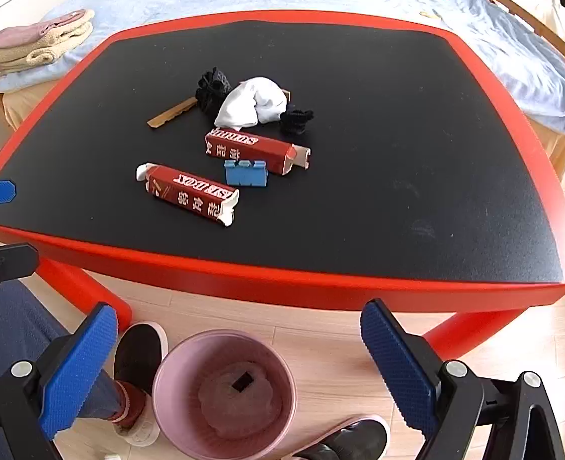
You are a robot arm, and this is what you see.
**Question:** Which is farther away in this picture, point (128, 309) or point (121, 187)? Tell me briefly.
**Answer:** It would be point (128, 309).

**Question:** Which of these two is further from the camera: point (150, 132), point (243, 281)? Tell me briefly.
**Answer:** Point (150, 132), by depth.

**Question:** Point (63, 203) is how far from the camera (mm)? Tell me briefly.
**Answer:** 240 millimeters from the camera.

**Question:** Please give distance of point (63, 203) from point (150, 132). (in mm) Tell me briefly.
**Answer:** approx 115 millimeters

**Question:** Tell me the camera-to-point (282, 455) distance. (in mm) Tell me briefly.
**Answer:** The camera is 488 millimeters from point (282, 455).

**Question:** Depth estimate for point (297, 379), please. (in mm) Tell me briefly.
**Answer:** Approximately 575 millimeters.

